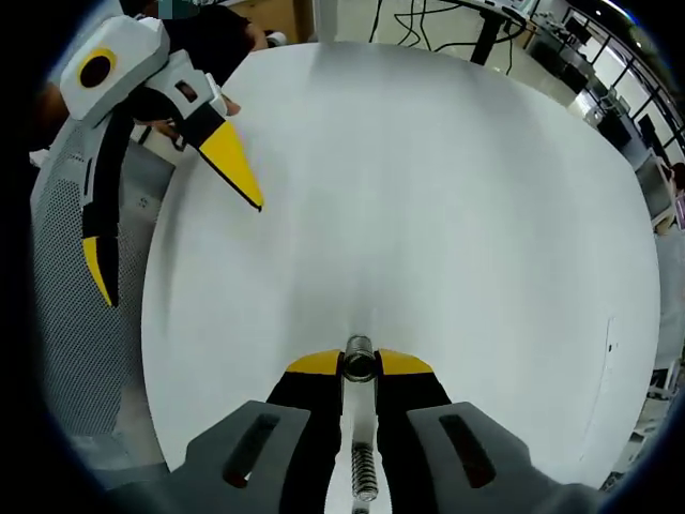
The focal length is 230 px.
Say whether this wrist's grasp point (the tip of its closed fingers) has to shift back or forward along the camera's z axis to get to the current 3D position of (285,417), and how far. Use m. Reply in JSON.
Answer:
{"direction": "back", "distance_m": 0.075}

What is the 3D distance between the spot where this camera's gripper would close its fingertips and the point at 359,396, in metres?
0.042

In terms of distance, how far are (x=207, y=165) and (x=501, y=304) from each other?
12.01 inches

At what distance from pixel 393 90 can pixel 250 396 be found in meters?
0.337

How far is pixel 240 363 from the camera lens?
5.60 inches

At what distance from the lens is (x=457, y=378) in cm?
14.0

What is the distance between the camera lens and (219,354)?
0.470 feet

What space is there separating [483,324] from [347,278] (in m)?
0.113

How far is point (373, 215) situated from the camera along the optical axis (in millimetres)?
173

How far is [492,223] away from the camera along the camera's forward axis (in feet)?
0.569

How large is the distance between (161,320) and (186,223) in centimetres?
9.6

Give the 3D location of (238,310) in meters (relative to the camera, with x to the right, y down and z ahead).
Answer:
(-0.086, 0.043, 0.153)

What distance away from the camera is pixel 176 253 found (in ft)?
0.538

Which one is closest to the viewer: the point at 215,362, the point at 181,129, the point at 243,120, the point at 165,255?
the point at 181,129

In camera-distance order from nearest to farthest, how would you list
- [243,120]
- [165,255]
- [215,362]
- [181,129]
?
[181,129] → [215,362] → [165,255] → [243,120]

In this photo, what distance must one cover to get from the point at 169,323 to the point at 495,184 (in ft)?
1.087

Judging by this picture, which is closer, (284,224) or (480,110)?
(284,224)

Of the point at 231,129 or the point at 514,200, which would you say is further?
the point at 514,200

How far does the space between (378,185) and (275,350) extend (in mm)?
150

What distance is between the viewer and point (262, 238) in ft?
0.551

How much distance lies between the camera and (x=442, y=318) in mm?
153

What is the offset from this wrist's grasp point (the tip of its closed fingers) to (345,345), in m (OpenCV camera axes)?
(-0.009, 0.002, 0.023)

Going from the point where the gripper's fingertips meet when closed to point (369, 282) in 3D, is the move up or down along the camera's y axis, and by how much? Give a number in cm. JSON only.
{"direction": "up", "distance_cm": 4.1}

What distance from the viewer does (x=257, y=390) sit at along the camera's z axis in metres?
0.137

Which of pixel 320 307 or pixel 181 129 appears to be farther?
pixel 320 307

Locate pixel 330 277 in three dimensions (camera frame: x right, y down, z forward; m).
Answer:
(-0.015, 0.017, 0.161)

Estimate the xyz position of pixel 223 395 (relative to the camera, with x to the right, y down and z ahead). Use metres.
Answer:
(-0.103, 0.114, 0.134)
